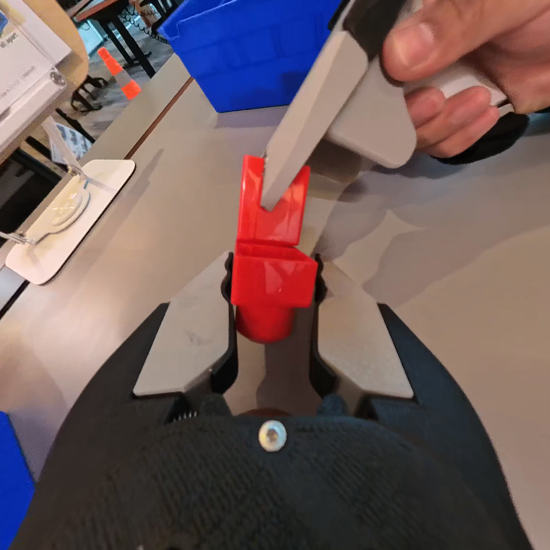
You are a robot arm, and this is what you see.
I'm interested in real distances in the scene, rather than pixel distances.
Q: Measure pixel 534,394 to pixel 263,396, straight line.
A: about 14.3 cm
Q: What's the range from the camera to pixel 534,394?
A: about 11.2 cm
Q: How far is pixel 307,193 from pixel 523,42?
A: about 14.3 cm
